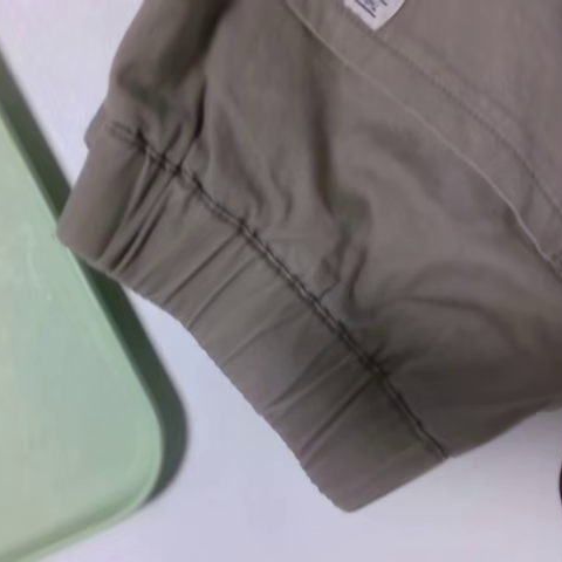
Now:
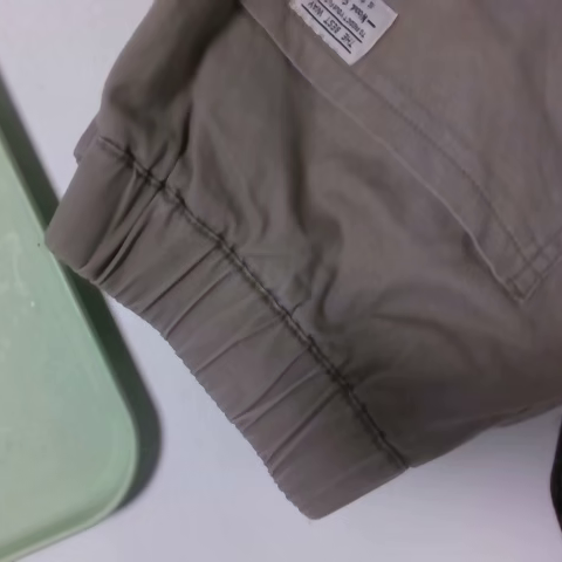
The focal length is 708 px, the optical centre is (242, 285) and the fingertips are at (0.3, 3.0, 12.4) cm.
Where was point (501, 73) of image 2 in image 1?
[542, 31]
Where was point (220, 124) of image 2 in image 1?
[237, 101]
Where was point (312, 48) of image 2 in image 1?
[333, 14]
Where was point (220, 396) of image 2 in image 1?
[247, 388]
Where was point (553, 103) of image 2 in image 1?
out of view
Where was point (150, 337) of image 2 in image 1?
[172, 329]
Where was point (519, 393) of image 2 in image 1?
out of view
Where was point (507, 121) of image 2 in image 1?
[550, 83]
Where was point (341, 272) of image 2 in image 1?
[371, 254]
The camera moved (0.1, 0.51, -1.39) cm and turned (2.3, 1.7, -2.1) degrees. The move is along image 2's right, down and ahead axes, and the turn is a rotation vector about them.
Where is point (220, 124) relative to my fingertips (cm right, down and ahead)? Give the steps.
Same point in image 1: (237, 101)
Lens distortion: small
With the camera's turn undone = (237, 101) rotated by (-2.3, -1.7, 2.1) degrees = (222, 131)
Disparity in y = 131 − 124 = 7 px, too small to triangulate
Estimated depth ≈ 24.9 cm
Right of the camera = (x − centre x) × depth / focal length = (220 − 242) × 24.9 / 708 = -0.8 cm
Down from the camera = (y − centre y) × depth / focal length = (124 − 285) × 24.9 / 708 = -5.7 cm
From the fingertips = (right, down, depth) − fingertips = (-0.8, -5.7, 24.9) − (0.3, 3.0, 12.4) = (-1.1, -8.7, 12.5) cm
Between the fingers? no
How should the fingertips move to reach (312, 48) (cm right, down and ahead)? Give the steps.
Same point in image 1: (333, 14)
Lens distortion: small
With the camera's turn undone = (333, 14) rotated by (-2.3, -1.7, 2.1) degrees = (320, 50)
Disparity in x = 320 − 312 = 8 px, too small to triangulate
Estimated depth ≈ 25.6 cm
Right of the camera = (x − centre x) × depth / focal length = (312 − 242) × 25.6 / 708 = 2.5 cm
Down from the camera = (y − centre y) × depth / focal length = (48 − 285) × 25.6 / 708 = -8.6 cm
From the fingertips = (right, down, depth) − fingertips = (2.5, -8.6, 25.6) − (0.3, 3.0, 12.4) = (2.2, -11.6, 13.2) cm
Between the fingers? no
